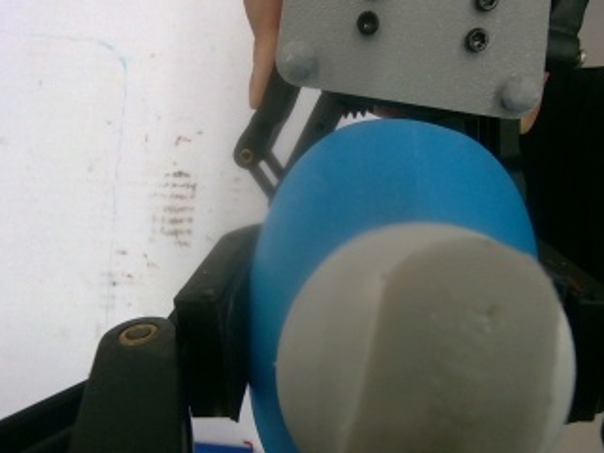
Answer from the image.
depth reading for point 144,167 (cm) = 40.4
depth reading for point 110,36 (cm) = 40.1
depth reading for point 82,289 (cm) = 41.5
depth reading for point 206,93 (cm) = 39.7
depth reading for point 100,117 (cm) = 40.5
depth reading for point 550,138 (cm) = 44.5
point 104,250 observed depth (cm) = 41.1
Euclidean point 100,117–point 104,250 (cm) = 12.7
